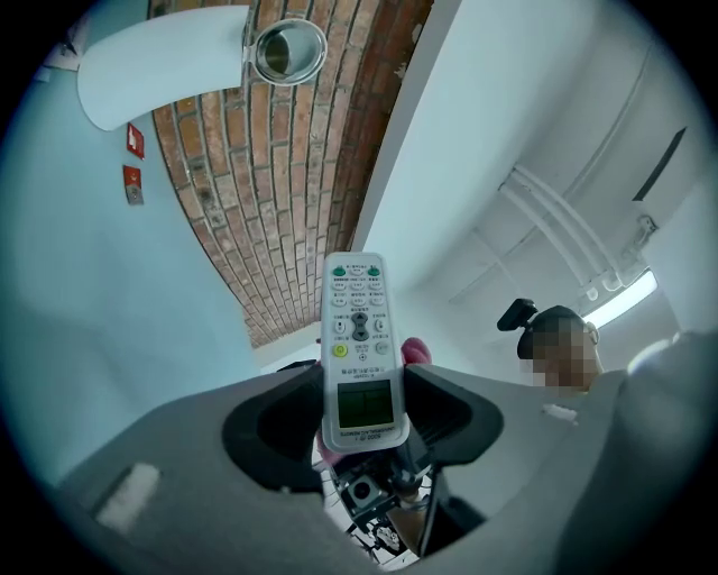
Operator: depth of the spot at (264, 249)
(Unit: centimetres) A rough figure will do.
Robot: 65 centimeters
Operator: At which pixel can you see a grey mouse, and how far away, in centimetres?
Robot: not found
Operator: how far is the white remote control @ (356, 326) from the spot at (384, 275) in real life
(Unit: centimetres) A rough figure will do.
Robot: 4 centimeters
